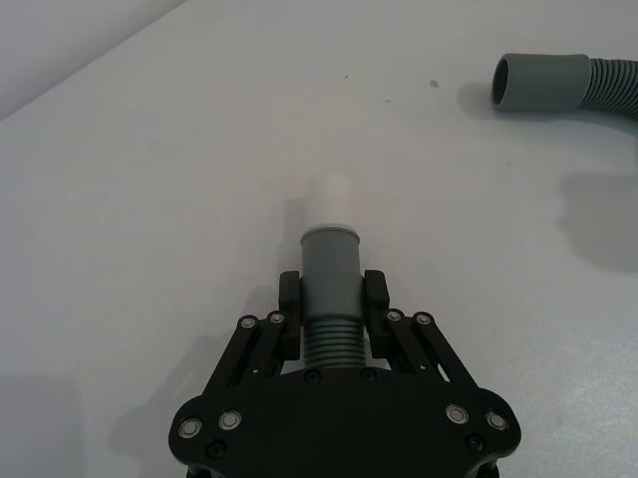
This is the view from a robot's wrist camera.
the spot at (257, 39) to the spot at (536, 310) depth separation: 81 millimetres
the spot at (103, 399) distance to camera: 152 millimetres
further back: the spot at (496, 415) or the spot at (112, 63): the spot at (112, 63)
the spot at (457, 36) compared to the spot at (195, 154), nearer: the spot at (195, 154)
